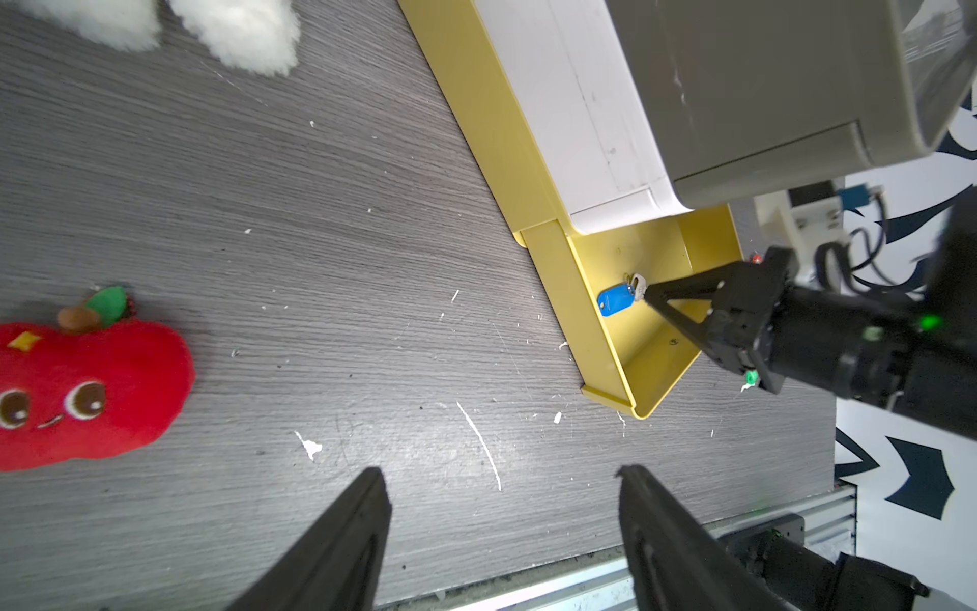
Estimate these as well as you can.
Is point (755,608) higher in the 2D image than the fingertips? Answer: no
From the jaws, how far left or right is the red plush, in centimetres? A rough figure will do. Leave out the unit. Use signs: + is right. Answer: -17
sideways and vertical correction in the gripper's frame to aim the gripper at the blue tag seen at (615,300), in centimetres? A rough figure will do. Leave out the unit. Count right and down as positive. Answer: [11, 7]
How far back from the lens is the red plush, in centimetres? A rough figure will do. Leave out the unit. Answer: 14
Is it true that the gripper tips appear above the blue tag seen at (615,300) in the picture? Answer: no
